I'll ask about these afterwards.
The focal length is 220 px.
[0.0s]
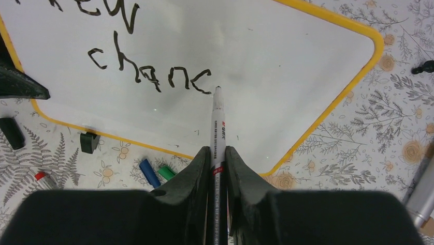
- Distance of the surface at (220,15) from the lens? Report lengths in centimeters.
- Approx. 16.2 centimeters
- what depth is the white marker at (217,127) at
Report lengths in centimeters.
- Approx. 14.7 centimeters
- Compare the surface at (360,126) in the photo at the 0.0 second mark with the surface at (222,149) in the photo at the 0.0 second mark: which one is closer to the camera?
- The surface at (222,149) in the photo at the 0.0 second mark
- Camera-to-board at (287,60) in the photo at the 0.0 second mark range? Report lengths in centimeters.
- Approx. 18.1 centimeters
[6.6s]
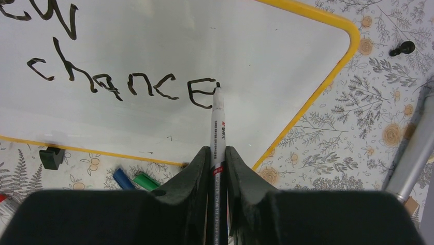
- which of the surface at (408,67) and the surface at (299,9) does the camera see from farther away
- The surface at (408,67)
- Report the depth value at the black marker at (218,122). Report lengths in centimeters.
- Approx. 15.1 centimeters
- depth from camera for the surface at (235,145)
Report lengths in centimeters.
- Approx. 24.9 centimeters
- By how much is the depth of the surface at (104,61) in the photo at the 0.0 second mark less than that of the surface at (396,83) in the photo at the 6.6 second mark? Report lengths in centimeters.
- 17.7 centimeters
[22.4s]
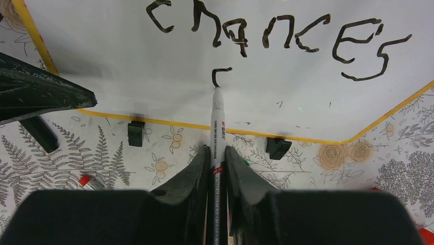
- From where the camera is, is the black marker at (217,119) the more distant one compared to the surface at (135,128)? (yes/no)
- No
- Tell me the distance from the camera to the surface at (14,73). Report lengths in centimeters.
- Approx. 12.3 centimeters
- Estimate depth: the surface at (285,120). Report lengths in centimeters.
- Approx. 22.2 centimeters
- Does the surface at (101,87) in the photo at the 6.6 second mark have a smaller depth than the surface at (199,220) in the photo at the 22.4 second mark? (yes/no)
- No
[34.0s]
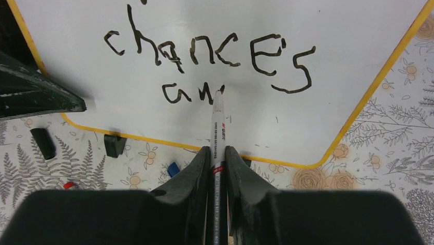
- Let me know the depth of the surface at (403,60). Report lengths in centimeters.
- Approx. 29.0 centimeters
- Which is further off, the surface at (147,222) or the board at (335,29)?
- The board at (335,29)
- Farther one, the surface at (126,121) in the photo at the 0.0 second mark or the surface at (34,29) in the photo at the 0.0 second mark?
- The surface at (126,121) in the photo at the 0.0 second mark
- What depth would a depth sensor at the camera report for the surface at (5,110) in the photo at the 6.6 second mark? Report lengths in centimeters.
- Approx. 20.5 centimeters
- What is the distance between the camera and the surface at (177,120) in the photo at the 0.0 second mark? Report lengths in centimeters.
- Approx. 24.8 centimeters
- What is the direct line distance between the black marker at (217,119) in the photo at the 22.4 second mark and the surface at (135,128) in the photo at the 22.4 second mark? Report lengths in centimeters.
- Approx. 9.2 centimeters
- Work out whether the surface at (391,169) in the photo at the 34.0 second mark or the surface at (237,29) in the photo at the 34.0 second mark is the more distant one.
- The surface at (391,169) in the photo at the 34.0 second mark
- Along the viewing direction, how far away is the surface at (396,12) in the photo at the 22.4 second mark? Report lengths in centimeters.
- Approx. 13.1 centimeters
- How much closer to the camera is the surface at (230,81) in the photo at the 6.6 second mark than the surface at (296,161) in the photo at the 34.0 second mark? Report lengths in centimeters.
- 7.0 centimeters
